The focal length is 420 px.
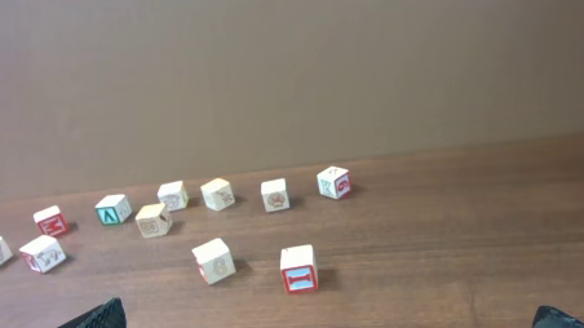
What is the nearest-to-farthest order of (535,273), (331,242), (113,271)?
(535,273)
(331,242)
(113,271)

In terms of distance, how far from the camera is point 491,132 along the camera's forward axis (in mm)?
586

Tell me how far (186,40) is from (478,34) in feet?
1.296

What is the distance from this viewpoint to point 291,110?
617 mm

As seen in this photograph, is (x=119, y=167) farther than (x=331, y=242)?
Yes

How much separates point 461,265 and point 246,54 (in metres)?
0.396

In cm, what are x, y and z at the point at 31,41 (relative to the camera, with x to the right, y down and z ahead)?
(-36.9, -17.4, 62.9)

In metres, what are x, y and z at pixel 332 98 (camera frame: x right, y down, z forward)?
(0.059, -0.093, 0.600)

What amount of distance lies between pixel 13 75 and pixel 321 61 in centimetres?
45.7

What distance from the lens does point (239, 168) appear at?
668 mm

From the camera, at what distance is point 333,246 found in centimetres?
43.8

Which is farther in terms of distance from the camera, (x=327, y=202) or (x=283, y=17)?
(x=283, y=17)

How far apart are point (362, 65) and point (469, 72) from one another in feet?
0.483

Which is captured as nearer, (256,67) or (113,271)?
(113,271)

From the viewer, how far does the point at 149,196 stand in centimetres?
65.3

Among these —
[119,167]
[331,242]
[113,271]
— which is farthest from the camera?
[119,167]

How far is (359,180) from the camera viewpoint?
0.563 metres

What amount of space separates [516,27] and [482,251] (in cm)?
31.8

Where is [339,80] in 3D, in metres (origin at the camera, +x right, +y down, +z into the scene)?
(0.067, -0.117, 0.588)

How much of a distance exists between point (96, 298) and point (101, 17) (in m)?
0.380

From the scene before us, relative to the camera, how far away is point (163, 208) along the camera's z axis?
0.535m

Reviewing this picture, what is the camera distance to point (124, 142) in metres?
0.678

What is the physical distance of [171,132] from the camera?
659 millimetres
